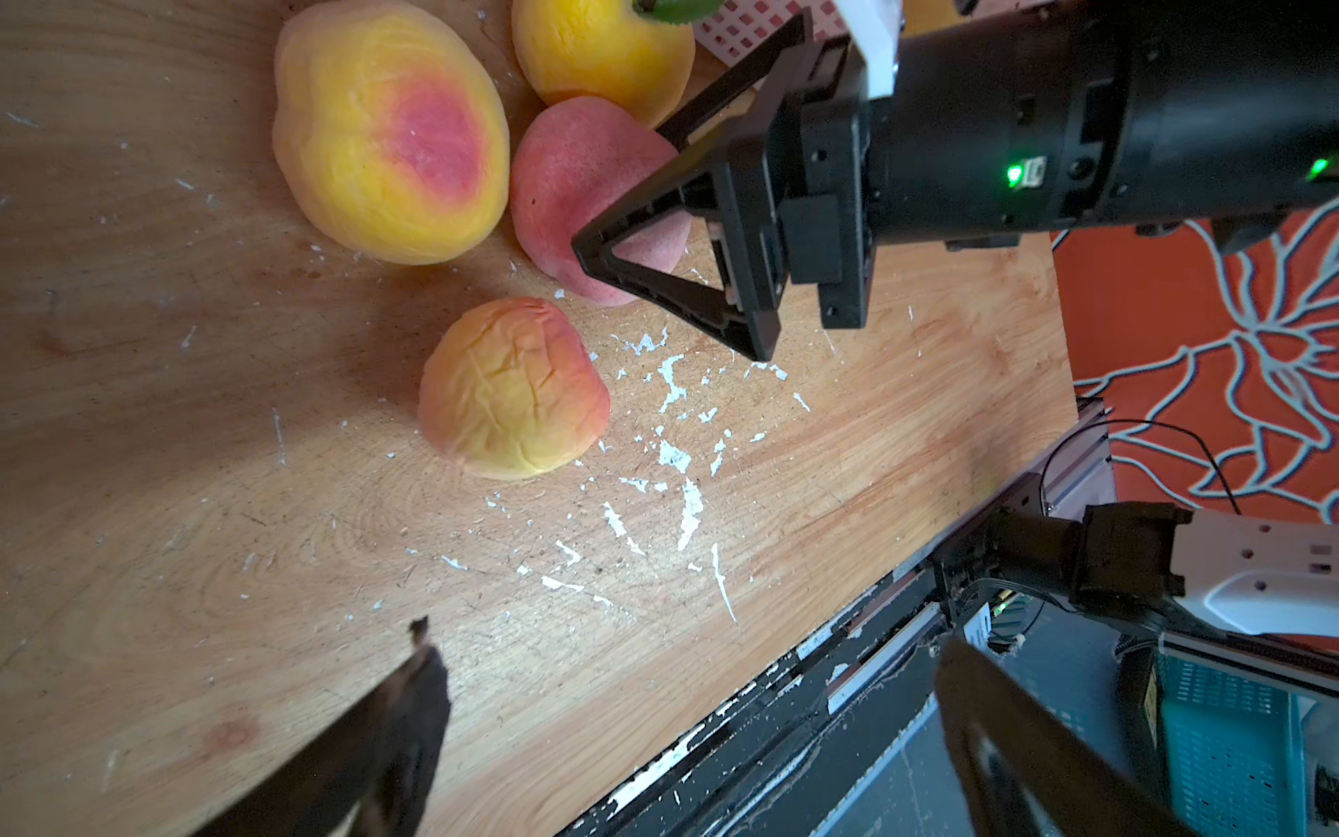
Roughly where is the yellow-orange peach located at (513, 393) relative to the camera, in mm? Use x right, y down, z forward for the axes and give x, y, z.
(-58, -4, 166)
